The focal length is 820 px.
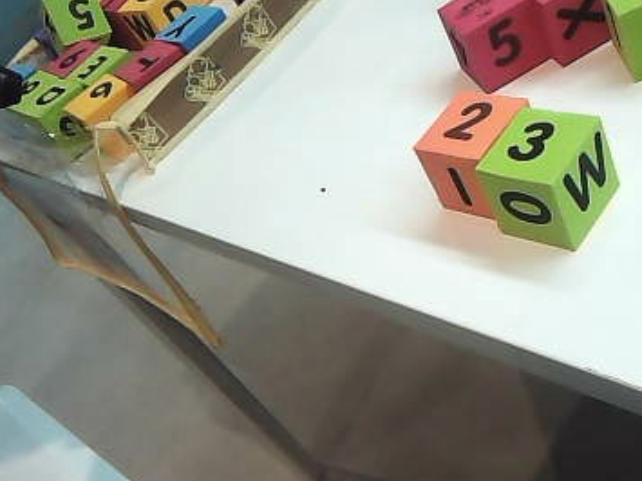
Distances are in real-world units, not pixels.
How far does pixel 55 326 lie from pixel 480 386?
1.16 m

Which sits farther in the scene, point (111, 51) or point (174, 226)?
point (111, 51)

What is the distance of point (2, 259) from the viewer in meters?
2.42

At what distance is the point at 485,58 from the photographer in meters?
0.54

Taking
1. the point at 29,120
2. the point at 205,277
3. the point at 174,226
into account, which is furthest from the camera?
the point at 205,277

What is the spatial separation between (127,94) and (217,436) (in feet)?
3.10

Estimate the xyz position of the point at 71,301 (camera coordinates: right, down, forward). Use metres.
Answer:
(-0.612, 0.151, 2.100)

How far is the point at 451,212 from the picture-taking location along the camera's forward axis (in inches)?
19.47

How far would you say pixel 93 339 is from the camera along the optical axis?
1942mm

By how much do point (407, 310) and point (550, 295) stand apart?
0.08 metres

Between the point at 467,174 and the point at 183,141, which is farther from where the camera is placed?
the point at 183,141

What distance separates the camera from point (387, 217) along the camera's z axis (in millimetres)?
520

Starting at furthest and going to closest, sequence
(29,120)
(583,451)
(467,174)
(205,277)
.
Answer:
(205,277) > (583,451) > (29,120) > (467,174)

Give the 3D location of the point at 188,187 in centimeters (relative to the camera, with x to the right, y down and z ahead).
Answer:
(-10.3, -4.2, 66.3)

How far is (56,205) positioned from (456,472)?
726mm

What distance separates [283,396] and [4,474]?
101.7cm

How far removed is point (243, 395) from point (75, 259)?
1.093 feet

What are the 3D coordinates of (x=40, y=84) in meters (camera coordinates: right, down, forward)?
(-0.261, -0.146, 0.810)

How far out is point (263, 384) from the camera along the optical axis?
1.57 meters

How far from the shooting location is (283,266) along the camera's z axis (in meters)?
0.55

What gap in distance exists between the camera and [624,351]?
369 mm

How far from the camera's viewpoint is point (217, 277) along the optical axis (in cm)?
187.0

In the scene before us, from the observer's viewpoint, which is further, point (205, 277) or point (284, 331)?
point (205, 277)
